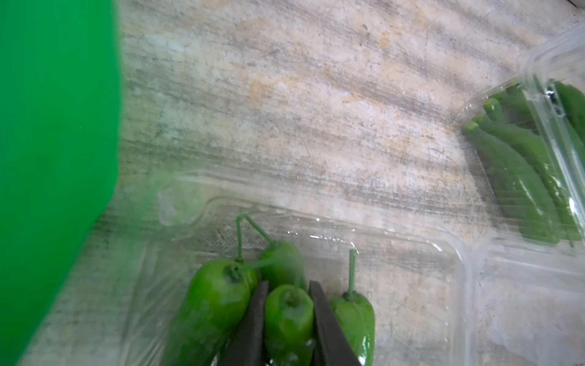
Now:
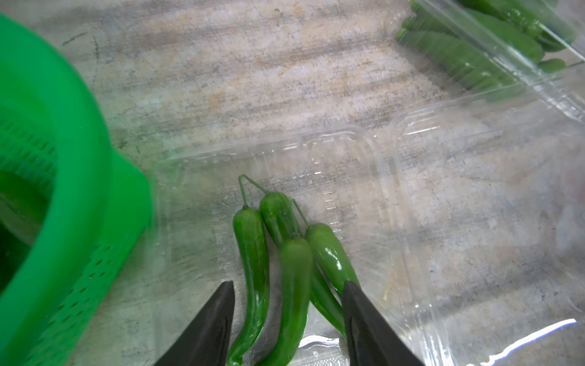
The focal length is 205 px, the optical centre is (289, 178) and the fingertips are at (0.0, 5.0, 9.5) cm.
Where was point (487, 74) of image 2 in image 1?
[540, 213]
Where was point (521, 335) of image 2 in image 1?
out of view
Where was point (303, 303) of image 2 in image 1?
out of view
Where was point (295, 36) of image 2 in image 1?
[373, 67]
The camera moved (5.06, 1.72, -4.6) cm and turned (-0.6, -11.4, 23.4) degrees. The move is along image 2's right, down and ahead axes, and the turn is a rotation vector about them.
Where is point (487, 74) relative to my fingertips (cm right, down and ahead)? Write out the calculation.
In image 1: (540, 213)
Lens distortion: small
With the camera's turn undone = (540, 213) rotated by (0.6, 11.4, -23.4) degrees = (666, 74)
Disparity in x = 666 − 487 = 179 px
Pixels from centre = 666 − 289 = 377 px
Depth = (focal length × move right − pixels from centre × move ahead) / disparity = (205 × 5.06 − 377 × (-4.6)) / 179 = (1037.3 − (-1734.2)) / 179 = 2771.5 / 179 = 15.5 cm
Right of the camera ≈ 15.0 cm
Down from the camera ≈ -7.4 cm
Offset = (right, down, depth) − fingertips = (15.0, -7.4, 15.5) − (0.0, 5.0, 9.5) = (15.0, -12.4, 6.0) cm
Between the fingers? no
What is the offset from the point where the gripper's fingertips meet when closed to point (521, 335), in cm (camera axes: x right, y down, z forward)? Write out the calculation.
In image 1: out of view, so can't triangulate
Depth ≈ 15.5 cm
Right of the camera ≈ 17.6 cm
Down from the camera ≈ 11.1 cm
Offset = (right, down, depth) − fingertips = (17.6, 11.1, 15.5) − (0.0, 5.0, 9.5) = (17.6, 6.1, 6.0) cm
Between the fingers? no
